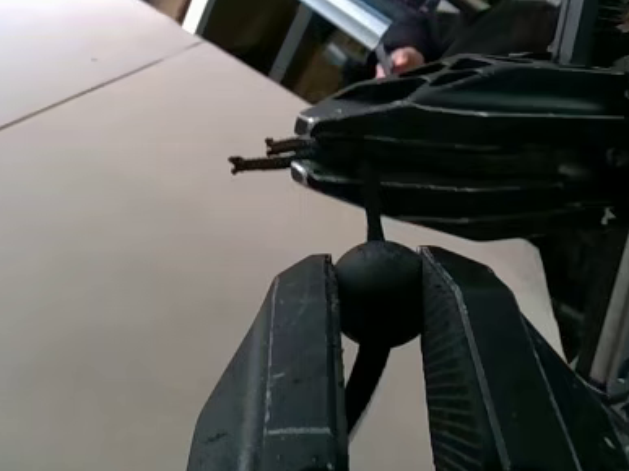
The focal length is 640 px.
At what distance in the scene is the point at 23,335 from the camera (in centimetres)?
24.6

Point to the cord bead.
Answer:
(381,294)

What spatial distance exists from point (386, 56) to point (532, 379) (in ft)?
3.31

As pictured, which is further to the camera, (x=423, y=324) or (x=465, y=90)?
(x=465, y=90)

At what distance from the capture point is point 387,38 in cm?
105.0

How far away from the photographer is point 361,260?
0.10 meters

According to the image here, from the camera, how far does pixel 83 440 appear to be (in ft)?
0.73

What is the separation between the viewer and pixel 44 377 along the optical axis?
0.774 feet

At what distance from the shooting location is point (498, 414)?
6.4 centimetres

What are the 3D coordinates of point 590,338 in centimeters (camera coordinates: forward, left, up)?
(16.9, -7.2, -2.7)

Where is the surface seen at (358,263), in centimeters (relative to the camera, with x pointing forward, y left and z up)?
(10.0, -0.7, -0.4)

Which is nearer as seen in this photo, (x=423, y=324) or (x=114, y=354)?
(x=423, y=324)

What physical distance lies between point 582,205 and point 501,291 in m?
0.07

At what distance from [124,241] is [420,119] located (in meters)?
0.23

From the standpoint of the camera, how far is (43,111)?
382 mm

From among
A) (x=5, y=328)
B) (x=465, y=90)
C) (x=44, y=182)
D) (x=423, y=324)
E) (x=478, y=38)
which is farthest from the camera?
(x=478, y=38)

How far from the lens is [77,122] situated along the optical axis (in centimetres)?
38.6

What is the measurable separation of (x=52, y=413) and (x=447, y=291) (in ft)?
0.61
